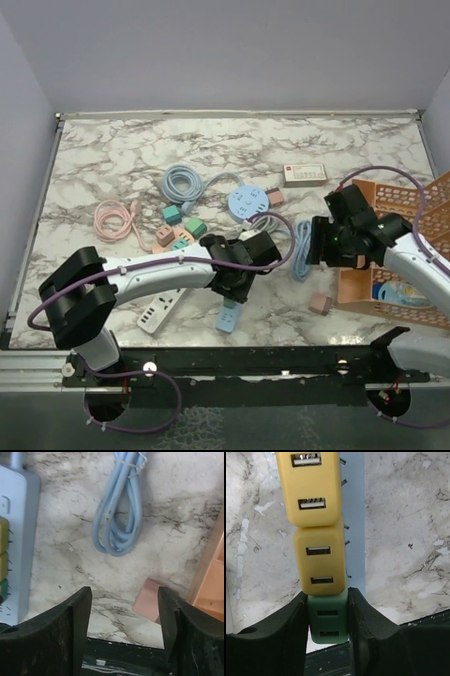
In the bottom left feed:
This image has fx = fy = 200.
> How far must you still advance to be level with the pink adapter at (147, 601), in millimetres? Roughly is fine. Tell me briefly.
Roughly 37 millimeters ahead of the tips.
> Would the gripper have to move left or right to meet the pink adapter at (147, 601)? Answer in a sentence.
The answer is right.
